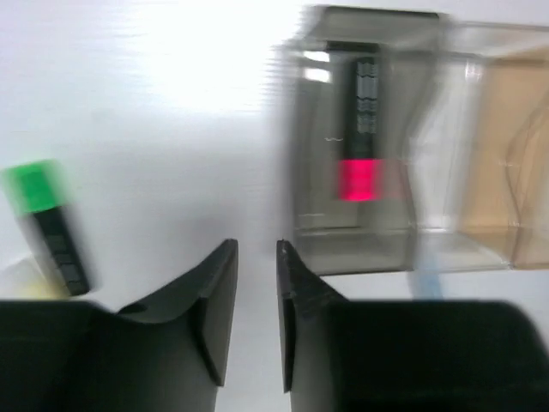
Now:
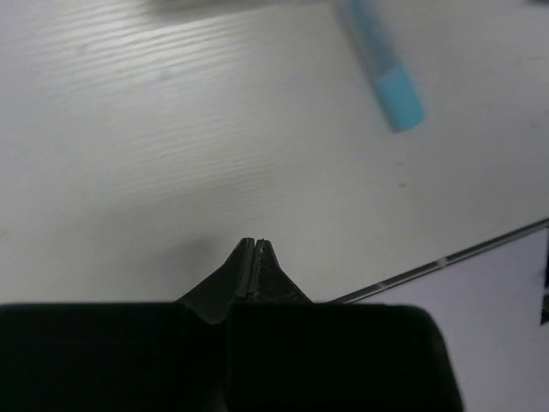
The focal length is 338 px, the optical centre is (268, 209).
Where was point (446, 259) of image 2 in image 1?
out of view
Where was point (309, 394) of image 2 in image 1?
on the gripper
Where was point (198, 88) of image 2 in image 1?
hidden
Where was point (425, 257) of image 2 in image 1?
out of view
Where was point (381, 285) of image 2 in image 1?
out of view
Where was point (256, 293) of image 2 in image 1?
on the gripper
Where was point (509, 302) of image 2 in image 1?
out of view
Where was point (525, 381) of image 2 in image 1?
out of view
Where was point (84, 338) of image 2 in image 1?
on the gripper
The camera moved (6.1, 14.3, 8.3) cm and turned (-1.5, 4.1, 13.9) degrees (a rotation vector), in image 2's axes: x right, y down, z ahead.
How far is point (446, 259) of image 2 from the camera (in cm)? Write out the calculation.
Match in image 1: out of view, so can't triangulate
Depth by eye: about 31.6 cm
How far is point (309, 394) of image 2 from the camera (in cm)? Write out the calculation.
Match in image 1: it moves with the camera, so can't triangulate
Depth by eye: about 2.9 cm
